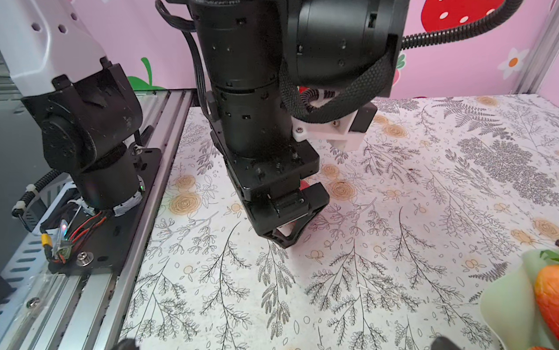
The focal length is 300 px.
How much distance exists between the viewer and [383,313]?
0.865ft

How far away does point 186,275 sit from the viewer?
0.296 metres

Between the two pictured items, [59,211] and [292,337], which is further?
[59,211]

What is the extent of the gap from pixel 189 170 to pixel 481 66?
641 millimetres

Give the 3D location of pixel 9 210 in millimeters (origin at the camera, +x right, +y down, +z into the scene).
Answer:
(-328, 41, 362)

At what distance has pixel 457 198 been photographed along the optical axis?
1.246 ft

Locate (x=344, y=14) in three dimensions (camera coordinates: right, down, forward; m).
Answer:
(0.029, -0.067, 0.134)

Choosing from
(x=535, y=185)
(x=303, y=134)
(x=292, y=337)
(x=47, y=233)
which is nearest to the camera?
(x=303, y=134)

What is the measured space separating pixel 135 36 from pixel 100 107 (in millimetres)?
348

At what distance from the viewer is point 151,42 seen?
0.562 meters

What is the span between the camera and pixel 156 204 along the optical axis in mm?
374

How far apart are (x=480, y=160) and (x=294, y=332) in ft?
1.229

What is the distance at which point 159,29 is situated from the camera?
0.549 metres

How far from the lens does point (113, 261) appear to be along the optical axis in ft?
0.969

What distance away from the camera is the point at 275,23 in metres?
0.157

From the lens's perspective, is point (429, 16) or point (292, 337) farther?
point (429, 16)

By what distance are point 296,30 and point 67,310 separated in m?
0.302

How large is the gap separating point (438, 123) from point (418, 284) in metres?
0.334

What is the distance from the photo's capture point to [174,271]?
0.300 m

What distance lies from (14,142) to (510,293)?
0.657 metres

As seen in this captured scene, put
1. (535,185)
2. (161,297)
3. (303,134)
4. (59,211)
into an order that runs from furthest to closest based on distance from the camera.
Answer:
1. (535,185)
2. (59,211)
3. (161,297)
4. (303,134)

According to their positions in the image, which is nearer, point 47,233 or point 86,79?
point 86,79

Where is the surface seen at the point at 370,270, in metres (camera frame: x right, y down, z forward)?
(0.094, 0.092, 0.299)
